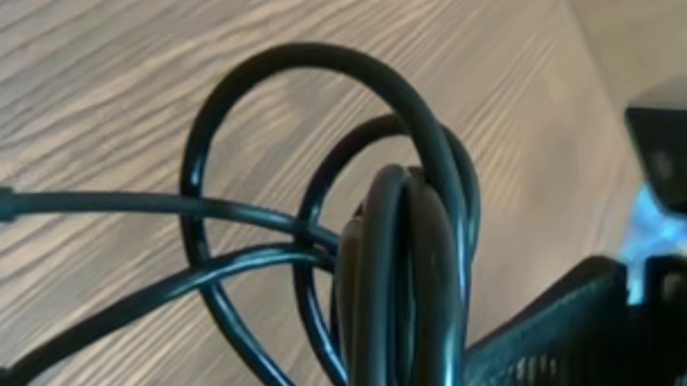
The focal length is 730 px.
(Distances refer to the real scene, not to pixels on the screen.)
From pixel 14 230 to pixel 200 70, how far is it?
5.29 inches

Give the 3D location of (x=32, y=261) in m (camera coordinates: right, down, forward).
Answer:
(-0.122, 0.027, 0.300)

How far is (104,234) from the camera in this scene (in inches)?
12.85

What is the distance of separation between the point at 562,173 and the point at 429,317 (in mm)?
688

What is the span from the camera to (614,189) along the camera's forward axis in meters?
0.844

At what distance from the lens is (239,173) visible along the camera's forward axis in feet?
1.300

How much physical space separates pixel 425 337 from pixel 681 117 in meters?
0.155

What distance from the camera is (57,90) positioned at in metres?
0.327

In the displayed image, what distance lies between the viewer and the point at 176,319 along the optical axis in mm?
343

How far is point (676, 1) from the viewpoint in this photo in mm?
808

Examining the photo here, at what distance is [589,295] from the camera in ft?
0.787

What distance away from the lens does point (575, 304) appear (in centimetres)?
23.9

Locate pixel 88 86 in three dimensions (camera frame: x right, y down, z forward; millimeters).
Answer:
(-112, -47, 340)

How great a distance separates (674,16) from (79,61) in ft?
2.317

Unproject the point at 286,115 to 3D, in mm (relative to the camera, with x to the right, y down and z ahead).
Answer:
(-32, -45, 435)

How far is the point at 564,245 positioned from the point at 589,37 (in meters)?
0.312

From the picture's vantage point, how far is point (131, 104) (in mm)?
354
